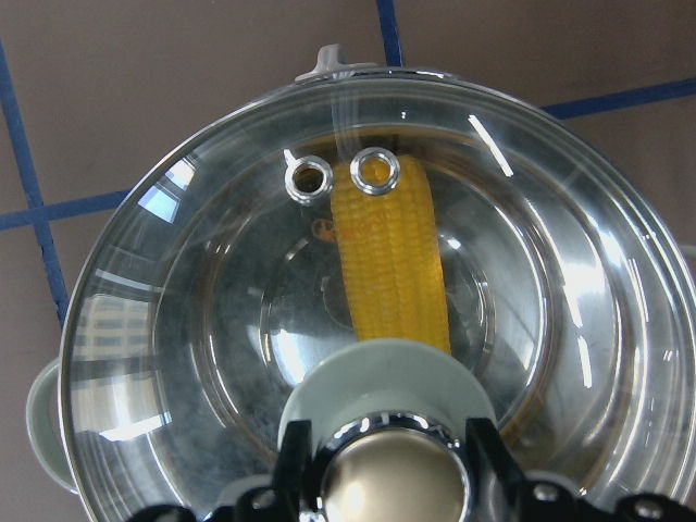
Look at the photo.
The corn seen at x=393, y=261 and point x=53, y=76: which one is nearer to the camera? The corn seen at x=393, y=261
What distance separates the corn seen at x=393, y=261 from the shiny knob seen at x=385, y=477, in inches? 4.4 inches
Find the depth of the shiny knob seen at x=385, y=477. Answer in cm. 13.4 centimeters
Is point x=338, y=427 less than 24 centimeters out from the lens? Yes
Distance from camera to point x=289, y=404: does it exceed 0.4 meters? No
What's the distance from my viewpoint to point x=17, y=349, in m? 0.335 meters
